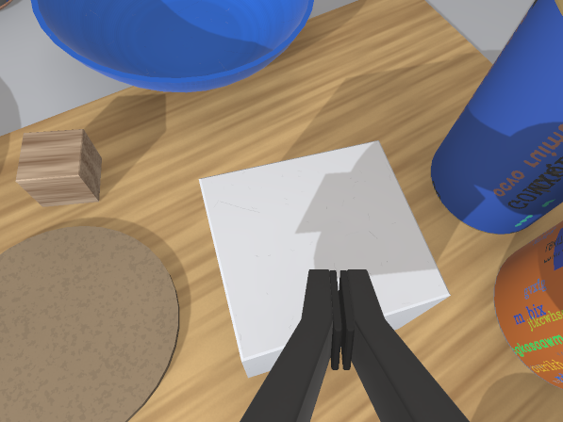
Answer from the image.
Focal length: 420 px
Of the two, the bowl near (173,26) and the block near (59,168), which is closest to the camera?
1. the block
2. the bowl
1
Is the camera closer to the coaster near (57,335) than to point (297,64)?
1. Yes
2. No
1
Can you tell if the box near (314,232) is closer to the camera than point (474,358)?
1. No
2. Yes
2
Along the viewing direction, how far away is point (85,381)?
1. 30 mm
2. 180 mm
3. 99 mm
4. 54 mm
2
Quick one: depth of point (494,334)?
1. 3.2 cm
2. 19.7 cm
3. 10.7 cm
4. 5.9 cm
2
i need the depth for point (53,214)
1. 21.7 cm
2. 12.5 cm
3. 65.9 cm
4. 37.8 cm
1
